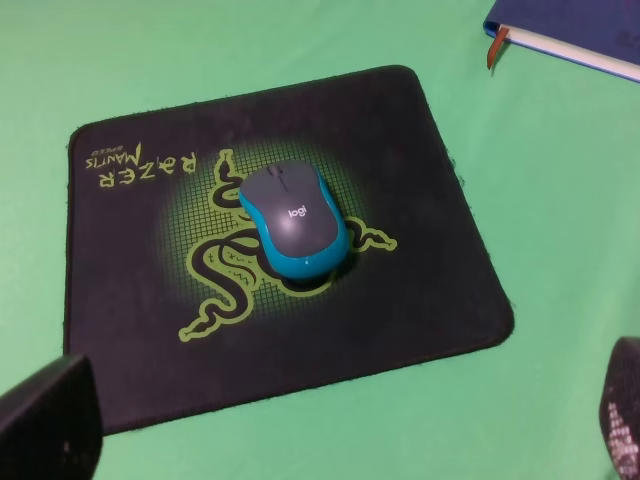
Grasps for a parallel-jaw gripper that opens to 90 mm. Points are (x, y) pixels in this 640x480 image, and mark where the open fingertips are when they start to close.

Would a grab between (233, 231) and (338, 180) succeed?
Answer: Yes

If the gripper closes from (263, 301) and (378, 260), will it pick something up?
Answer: No

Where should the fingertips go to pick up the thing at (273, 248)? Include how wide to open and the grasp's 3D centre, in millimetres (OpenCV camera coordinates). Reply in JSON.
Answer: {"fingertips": [[242, 246], [350, 206]], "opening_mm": 75, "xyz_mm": [-18, -11, 392]}

